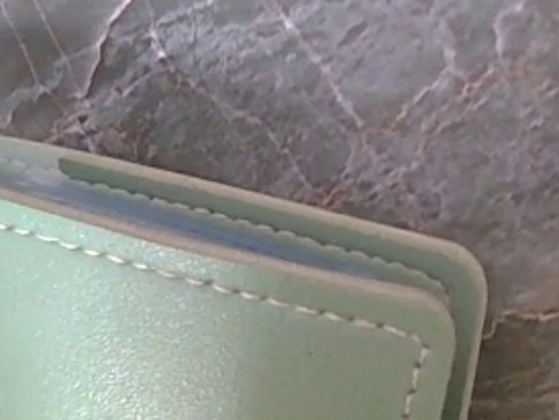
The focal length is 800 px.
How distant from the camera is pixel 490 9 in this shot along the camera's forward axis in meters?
0.076

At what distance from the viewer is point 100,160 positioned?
0.317 ft

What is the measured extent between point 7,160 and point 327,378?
4.9cm

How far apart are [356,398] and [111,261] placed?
0.029 meters

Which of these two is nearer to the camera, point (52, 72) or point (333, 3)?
point (333, 3)

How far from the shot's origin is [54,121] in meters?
0.113

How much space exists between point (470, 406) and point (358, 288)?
0.023m

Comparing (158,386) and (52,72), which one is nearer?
(158,386)

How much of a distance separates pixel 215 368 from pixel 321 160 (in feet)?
0.085

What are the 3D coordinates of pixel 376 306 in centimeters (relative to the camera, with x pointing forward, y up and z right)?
(7.6, -0.9, 0.9)

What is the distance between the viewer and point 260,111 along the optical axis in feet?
0.307

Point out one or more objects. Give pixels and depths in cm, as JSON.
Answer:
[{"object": "card holder", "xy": [166, 402], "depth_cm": 8.6}]

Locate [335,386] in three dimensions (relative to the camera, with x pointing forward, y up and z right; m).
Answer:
(0.079, -0.018, 0.006)

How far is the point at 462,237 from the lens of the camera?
0.083m

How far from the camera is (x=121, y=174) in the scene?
0.309 feet

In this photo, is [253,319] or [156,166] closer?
[253,319]

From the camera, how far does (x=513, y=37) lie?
7.5 centimetres

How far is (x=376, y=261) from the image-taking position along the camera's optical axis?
8.3 cm
